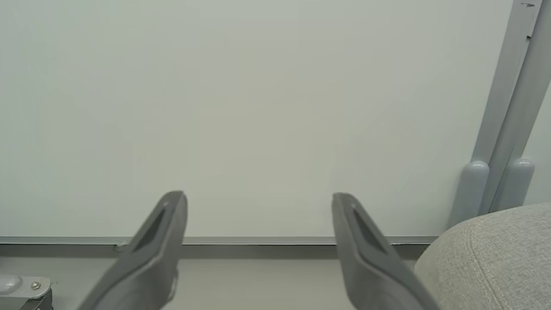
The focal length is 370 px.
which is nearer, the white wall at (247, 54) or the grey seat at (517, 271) grey seat
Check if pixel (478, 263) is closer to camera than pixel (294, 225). Yes.
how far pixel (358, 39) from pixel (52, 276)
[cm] 72.8
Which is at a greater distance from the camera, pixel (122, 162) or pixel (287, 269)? pixel (287, 269)
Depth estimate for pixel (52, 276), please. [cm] 70.8
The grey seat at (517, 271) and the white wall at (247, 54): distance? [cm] 39.3
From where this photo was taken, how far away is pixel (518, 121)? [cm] 56.3
